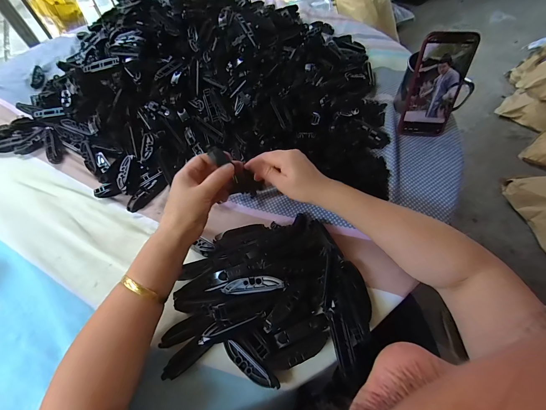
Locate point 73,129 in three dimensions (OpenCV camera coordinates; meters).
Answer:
(-0.388, -0.148, 0.511)

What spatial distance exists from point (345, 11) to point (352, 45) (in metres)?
1.75

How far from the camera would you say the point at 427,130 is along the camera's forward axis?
479 millimetres

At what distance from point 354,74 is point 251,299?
493 mm

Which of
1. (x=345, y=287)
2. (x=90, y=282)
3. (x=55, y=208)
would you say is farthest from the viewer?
(x=55, y=208)

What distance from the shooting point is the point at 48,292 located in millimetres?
366

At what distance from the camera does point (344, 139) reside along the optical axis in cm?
44.8

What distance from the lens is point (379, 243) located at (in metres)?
0.35

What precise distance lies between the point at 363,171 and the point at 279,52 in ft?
0.89

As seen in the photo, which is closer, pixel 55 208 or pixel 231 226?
pixel 231 226

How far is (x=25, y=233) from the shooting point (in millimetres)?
420

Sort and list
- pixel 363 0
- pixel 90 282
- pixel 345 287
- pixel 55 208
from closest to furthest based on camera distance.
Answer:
pixel 345 287, pixel 90 282, pixel 55 208, pixel 363 0

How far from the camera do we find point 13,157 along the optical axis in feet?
1.70

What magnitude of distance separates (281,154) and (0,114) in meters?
0.70

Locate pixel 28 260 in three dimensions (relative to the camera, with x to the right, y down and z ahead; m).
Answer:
(-0.367, 0.083, 0.394)

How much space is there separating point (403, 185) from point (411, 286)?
164 millimetres

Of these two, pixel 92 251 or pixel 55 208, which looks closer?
pixel 92 251

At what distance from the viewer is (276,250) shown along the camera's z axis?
32.5 centimetres

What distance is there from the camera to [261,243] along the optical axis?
0.33 metres

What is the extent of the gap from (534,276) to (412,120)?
1111mm

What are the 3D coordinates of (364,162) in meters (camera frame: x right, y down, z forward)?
(0.151, -0.071, 0.433)

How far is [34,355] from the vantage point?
1.070 feet

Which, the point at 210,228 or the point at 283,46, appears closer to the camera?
the point at 210,228
